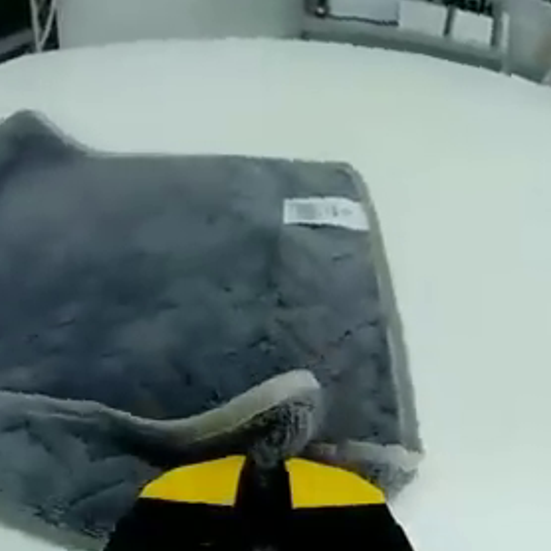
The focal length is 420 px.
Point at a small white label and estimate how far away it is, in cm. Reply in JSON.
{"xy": [312, 211], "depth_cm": 25.8}
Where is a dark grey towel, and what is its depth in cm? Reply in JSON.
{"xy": [34, 320], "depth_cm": 18.7}
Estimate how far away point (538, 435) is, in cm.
13.4
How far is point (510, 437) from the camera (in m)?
0.136
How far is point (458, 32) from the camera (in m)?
1.735
